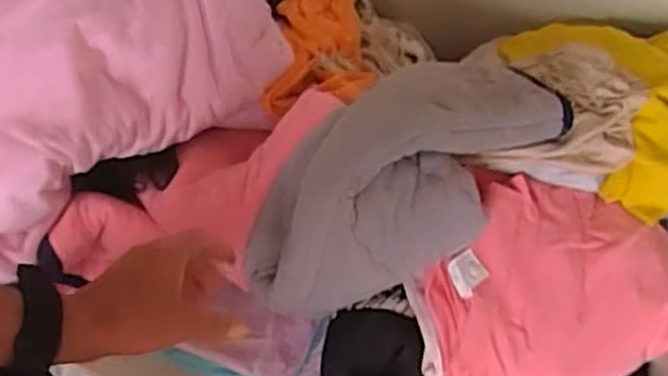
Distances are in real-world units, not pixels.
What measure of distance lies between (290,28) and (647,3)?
0.423 meters

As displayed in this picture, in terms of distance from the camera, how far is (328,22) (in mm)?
805

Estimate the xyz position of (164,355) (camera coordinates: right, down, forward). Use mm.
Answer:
(-174, 173, 782)

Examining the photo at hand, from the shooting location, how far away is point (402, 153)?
63.3 cm

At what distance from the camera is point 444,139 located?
643 millimetres

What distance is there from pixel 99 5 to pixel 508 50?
46.6 cm

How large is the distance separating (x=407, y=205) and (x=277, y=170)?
114 mm

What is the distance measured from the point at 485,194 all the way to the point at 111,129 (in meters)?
0.348

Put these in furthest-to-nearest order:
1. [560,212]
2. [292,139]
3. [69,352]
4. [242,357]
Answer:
[242,357], [560,212], [292,139], [69,352]

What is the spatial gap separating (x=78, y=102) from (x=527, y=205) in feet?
1.389

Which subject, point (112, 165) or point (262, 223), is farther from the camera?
point (112, 165)

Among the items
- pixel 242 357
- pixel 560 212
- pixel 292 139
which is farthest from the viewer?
pixel 242 357

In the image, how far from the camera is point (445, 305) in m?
0.693

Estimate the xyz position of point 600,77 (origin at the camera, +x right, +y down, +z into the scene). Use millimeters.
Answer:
(264, -110, 791)

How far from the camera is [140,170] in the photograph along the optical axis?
0.756 m

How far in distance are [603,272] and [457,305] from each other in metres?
0.137

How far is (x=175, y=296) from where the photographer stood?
1.626ft

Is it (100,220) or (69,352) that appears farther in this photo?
(100,220)

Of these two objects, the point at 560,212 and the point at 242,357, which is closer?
the point at 560,212

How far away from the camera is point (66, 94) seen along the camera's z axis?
2.245ft

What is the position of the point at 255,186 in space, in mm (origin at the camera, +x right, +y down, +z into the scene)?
(-68, -1, 668)

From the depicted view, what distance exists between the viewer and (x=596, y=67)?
812mm

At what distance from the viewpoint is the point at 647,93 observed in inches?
29.20
